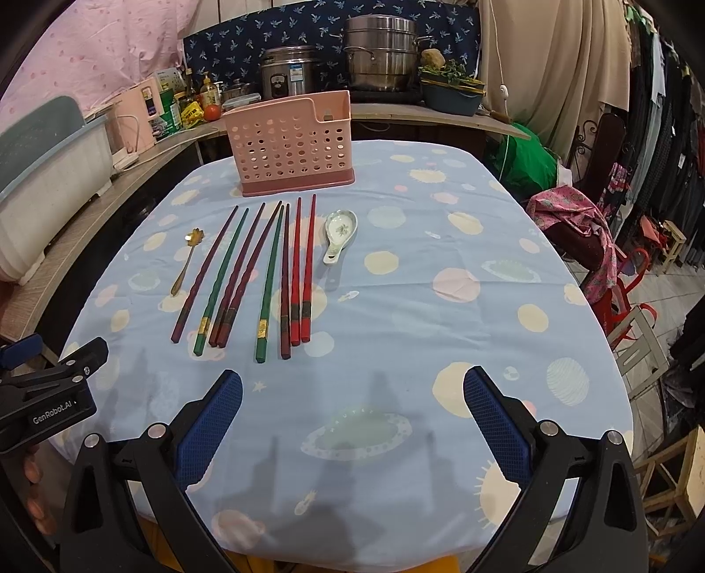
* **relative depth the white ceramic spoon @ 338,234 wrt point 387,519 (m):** 0.180
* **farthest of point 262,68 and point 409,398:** point 262,68
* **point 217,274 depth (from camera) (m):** 0.280
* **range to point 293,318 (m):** 0.232
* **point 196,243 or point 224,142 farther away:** point 224,142
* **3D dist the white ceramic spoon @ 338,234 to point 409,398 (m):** 0.199
